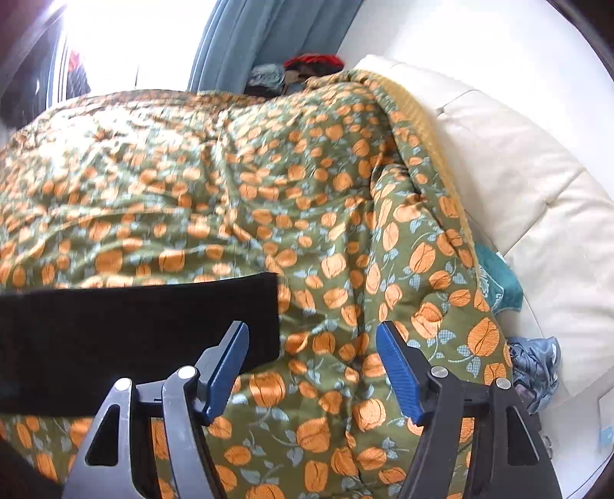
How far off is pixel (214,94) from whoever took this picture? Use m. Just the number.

0.911

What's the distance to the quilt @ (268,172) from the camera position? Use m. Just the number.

0.567

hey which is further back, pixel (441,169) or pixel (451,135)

pixel (451,135)

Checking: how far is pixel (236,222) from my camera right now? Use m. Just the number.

0.417

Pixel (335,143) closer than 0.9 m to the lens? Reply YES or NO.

YES.

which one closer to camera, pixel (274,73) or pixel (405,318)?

pixel (405,318)

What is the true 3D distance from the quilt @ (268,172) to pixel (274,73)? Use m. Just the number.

1.594

